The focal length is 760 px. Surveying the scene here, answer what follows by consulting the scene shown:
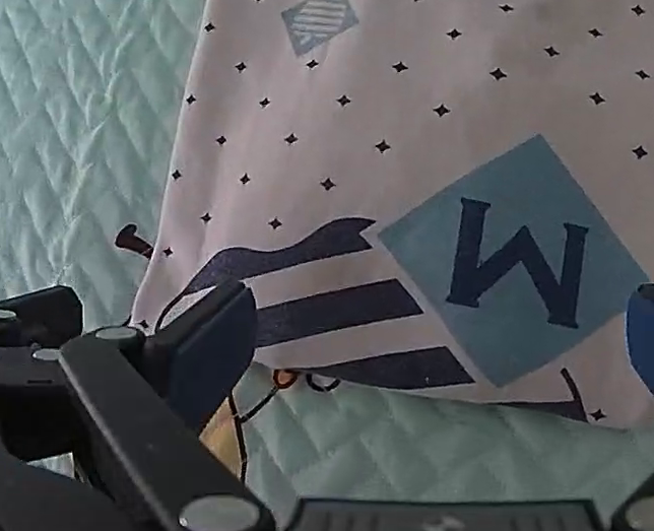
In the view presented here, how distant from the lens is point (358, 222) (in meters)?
0.259

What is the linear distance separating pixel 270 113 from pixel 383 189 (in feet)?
0.180

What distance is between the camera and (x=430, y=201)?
25.1 cm

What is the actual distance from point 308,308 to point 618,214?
4.36 inches

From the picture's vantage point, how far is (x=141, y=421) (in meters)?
0.080

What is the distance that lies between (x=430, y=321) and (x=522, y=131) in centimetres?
7.1

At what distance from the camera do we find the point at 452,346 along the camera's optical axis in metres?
0.250

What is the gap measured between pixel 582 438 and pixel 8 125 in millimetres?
283

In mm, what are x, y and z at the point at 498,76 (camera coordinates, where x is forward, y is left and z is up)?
(250, -59, 65)

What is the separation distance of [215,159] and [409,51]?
0.085 metres

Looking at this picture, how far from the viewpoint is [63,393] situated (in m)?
0.087

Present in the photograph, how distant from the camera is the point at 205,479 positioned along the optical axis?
7.3cm

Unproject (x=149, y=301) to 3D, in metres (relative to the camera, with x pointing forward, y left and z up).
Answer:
(0.291, 0.069, -0.015)

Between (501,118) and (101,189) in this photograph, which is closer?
(501,118)

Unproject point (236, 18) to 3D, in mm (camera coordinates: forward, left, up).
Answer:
(294, 38, 98)

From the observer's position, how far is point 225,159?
286 millimetres

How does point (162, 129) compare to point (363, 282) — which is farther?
point (162, 129)

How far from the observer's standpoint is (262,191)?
0.273 metres

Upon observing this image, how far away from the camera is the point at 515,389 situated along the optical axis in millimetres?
248

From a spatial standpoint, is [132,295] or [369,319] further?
[132,295]
